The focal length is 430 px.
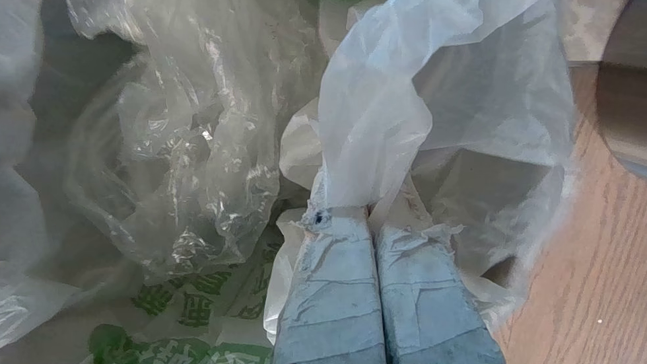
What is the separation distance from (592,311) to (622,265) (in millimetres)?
61

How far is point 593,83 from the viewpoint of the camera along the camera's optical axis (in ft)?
1.267

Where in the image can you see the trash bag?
[431, 82]

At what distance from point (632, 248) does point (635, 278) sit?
0.038m

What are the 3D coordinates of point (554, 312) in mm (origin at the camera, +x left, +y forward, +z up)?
(-256, 462, -144)

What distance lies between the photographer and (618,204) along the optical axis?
1.379ft

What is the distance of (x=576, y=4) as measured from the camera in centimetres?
36.6

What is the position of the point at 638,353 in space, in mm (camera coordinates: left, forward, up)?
(-367, 482, -199)

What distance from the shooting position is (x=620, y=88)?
363mm

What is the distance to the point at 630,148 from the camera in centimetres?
37.9

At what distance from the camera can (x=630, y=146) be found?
0.378 metres

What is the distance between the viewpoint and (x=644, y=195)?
0.417 metres

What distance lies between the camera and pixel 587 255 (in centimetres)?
43.9
